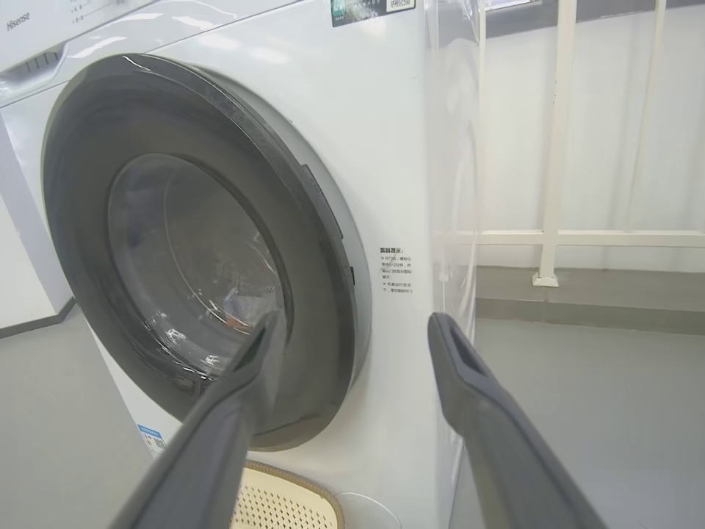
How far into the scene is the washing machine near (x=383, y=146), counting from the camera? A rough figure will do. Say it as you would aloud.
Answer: Thirty centimetres.
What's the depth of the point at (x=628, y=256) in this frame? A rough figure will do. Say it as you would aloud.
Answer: One hundred nine centimetres.
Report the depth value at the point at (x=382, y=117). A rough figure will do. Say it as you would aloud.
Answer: Twenty-nine centimetres.
